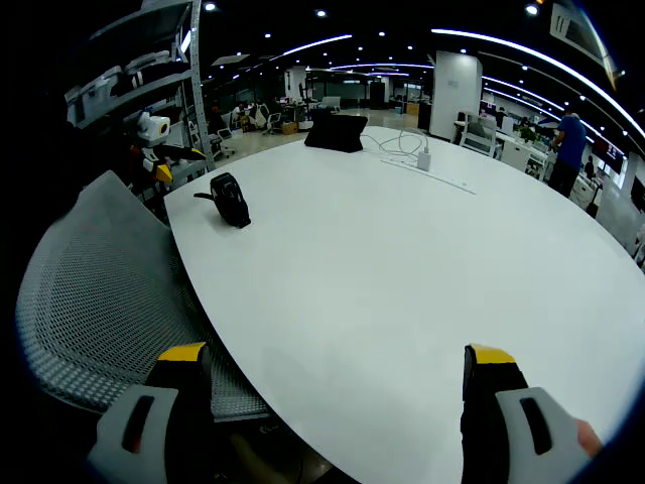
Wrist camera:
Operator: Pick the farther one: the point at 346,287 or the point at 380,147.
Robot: the point at 380,147
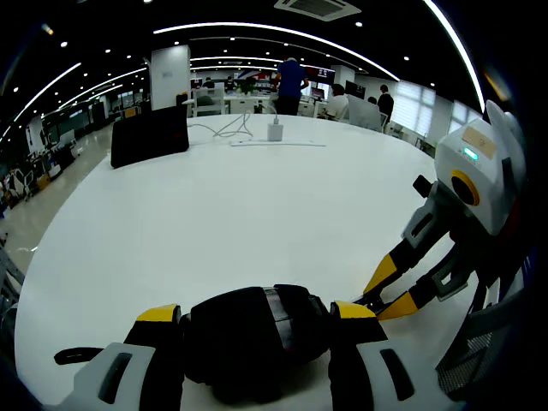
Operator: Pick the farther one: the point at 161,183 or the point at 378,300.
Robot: the point at 161,183
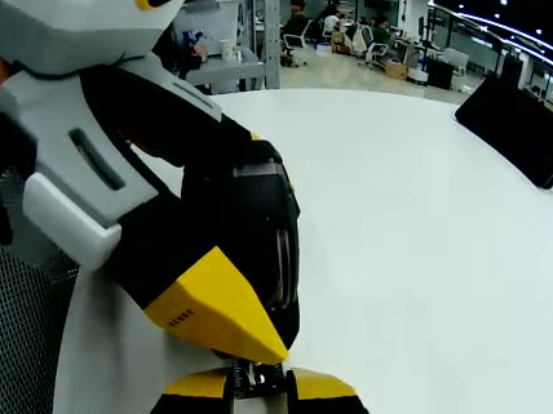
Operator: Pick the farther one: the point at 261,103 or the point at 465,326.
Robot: the point at 261,103
